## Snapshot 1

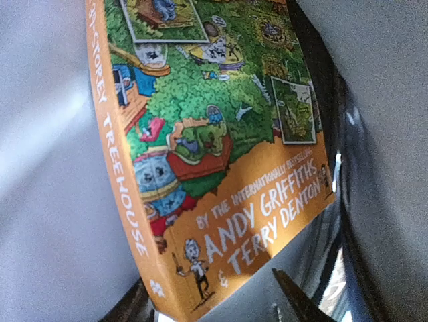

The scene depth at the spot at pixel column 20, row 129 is 0.066 metres.
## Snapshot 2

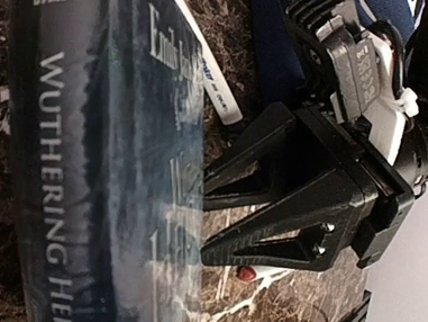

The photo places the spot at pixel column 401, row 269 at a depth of 0.677 metres.
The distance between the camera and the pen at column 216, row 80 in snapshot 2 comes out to 0.217 metres.
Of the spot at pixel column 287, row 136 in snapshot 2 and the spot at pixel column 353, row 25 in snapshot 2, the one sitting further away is the spot at pixel column 287, row 136 in snapshot 2.
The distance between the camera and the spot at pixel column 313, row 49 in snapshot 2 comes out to 0.151 metres.
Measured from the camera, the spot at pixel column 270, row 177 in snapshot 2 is 0.233 metres away.
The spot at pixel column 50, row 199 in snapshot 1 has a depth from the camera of 0.072 metres.
